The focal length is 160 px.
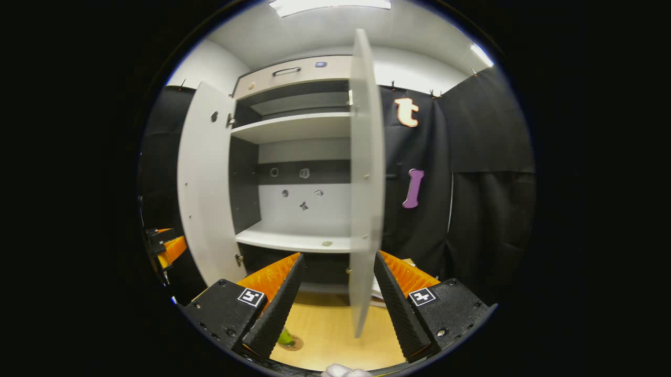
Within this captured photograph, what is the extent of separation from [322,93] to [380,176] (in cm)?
58.7

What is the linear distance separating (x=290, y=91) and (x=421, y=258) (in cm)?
149.8

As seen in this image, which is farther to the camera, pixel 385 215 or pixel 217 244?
pixel 385 215

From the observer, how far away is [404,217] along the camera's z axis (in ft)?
3.401

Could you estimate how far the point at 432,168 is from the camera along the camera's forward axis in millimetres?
975

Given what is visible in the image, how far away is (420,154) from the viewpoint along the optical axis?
3.128ft

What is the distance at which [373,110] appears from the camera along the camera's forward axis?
7.33 inches

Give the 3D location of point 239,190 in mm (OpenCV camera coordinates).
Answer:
(-427, -54, 608)

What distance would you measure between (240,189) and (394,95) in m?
1.263

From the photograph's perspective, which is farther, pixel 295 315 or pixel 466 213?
pixel 466 213

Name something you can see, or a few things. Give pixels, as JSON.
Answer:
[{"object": "bottle", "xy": [285, 339]}]

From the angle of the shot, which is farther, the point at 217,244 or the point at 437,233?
the point at 437,233

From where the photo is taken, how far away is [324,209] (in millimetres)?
767

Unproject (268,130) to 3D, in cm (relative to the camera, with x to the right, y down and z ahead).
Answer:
(-25.9, -30.8, 50.5)

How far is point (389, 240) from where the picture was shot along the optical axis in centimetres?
106.4

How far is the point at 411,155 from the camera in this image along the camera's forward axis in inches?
37.98

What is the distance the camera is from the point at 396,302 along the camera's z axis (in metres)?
0.075

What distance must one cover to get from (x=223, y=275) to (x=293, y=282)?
54.8 centimetres
